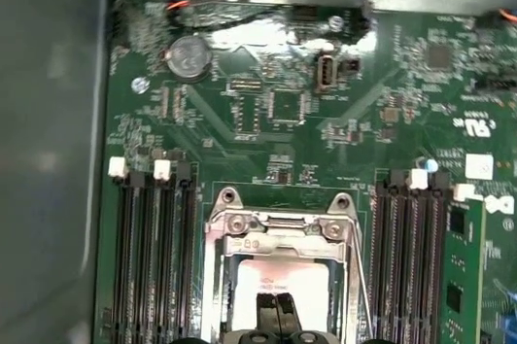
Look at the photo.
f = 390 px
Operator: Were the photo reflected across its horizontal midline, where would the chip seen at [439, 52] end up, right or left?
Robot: right
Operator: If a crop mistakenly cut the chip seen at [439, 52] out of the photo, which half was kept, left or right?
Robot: left
